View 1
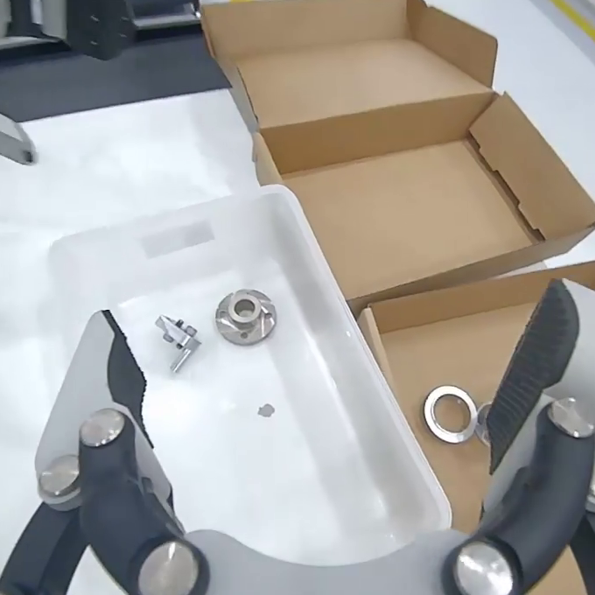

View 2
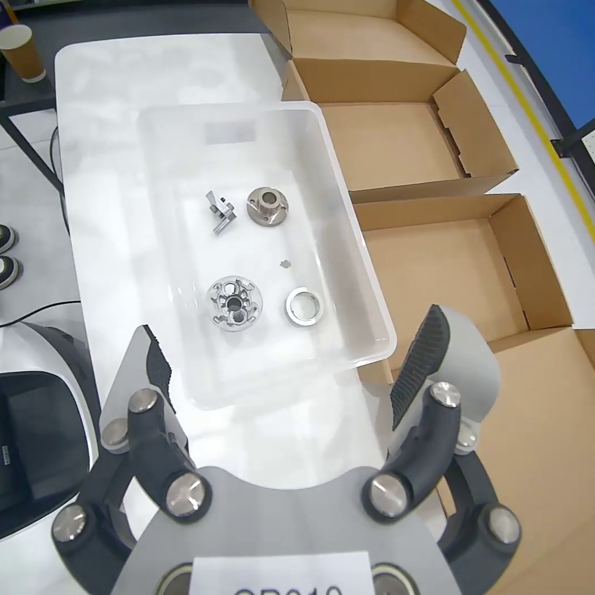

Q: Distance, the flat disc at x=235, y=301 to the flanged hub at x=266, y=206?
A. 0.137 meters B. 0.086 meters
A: A
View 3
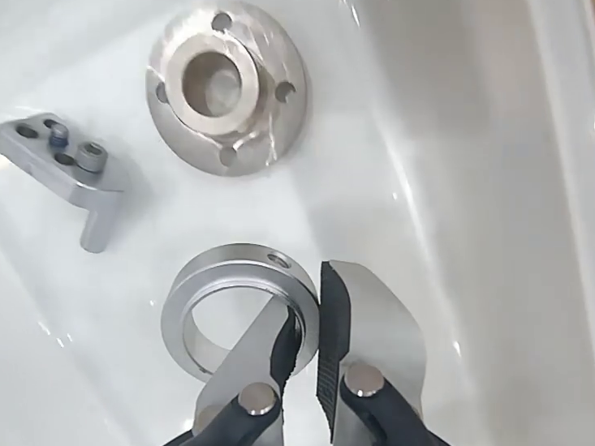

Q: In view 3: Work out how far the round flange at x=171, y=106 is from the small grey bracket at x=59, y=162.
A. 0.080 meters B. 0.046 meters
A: B
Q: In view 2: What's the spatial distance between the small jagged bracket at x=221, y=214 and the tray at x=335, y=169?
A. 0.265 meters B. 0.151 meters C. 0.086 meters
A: B
